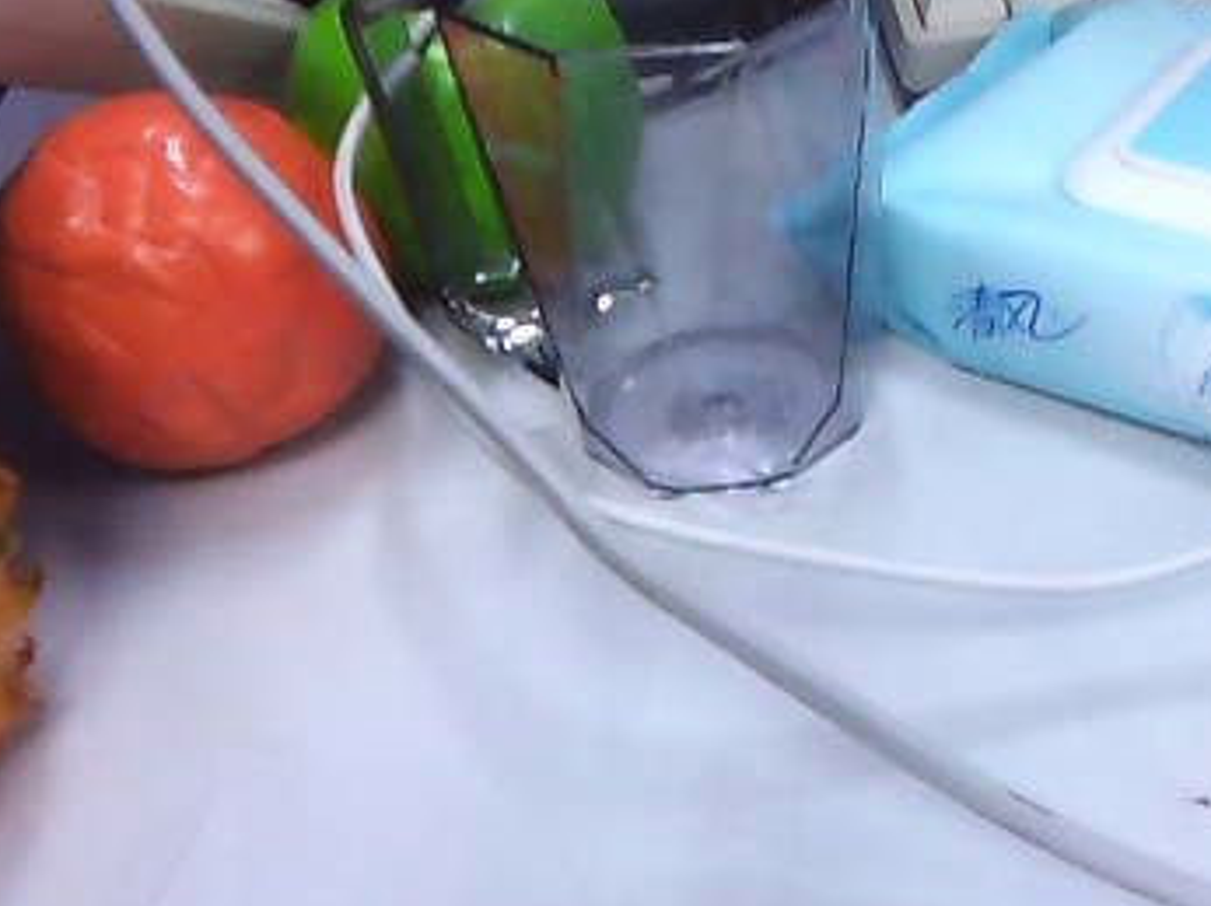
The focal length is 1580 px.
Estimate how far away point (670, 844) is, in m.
0.261
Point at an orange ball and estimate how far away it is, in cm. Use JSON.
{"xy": [187, 334], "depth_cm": 31.0}
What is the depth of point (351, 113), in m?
0.335
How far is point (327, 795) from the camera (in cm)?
27.4
